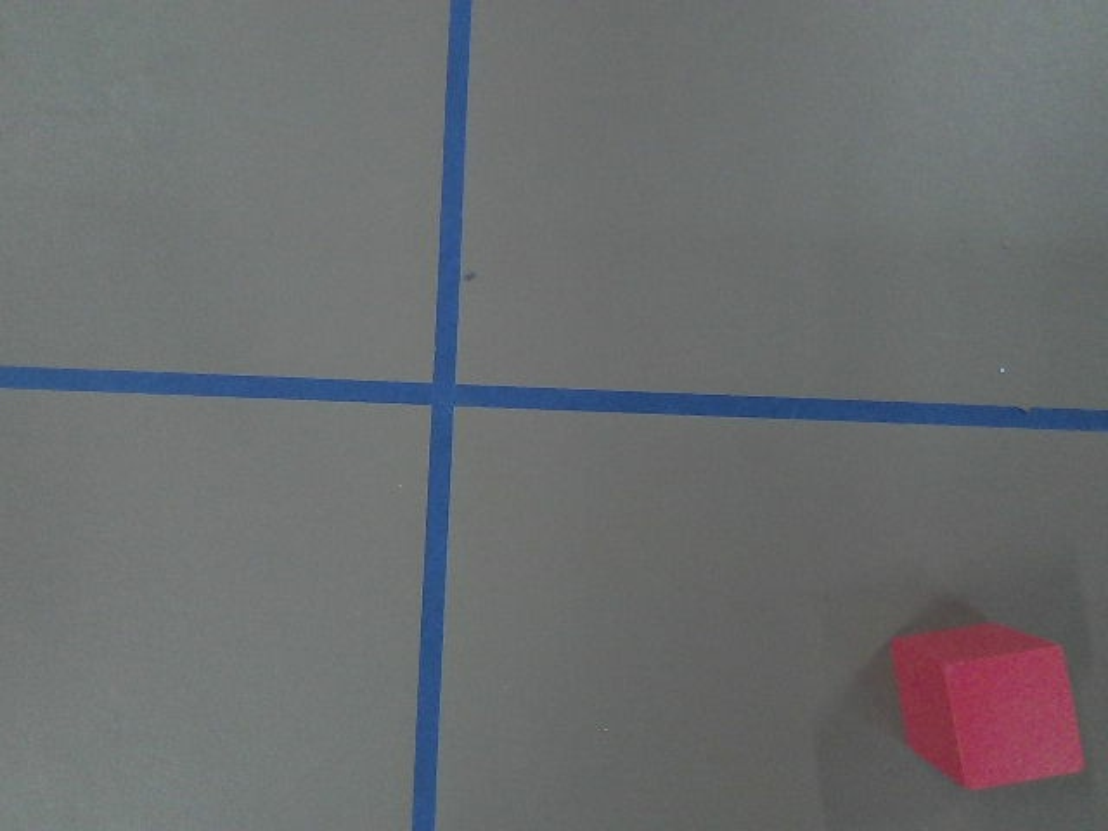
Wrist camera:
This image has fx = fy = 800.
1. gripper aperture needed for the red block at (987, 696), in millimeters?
68 millimeters
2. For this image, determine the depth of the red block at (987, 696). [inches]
12.3 inches
